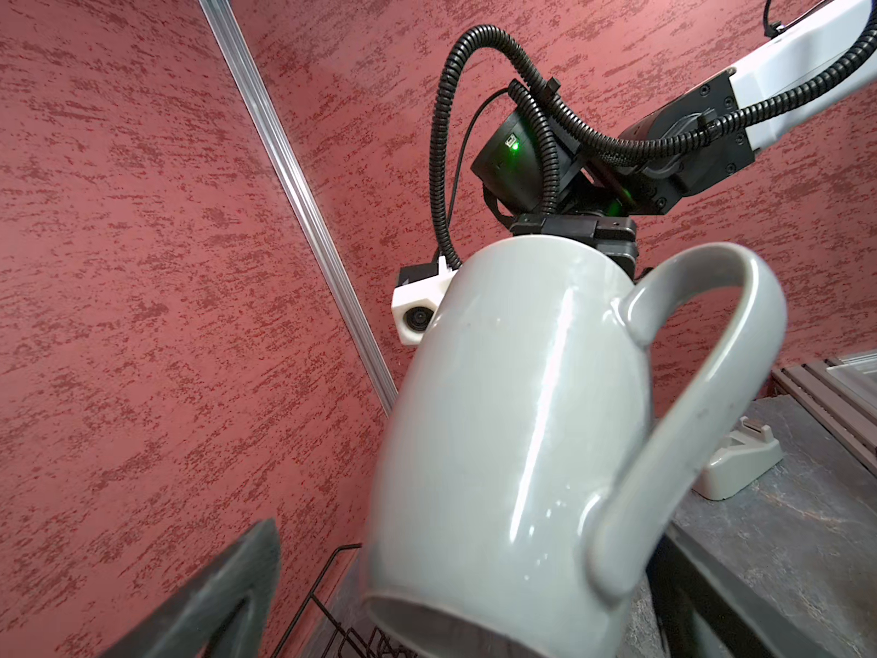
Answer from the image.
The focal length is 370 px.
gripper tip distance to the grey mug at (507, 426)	36 millimeters.
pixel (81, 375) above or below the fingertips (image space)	Above.
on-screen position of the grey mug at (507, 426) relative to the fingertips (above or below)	Above.
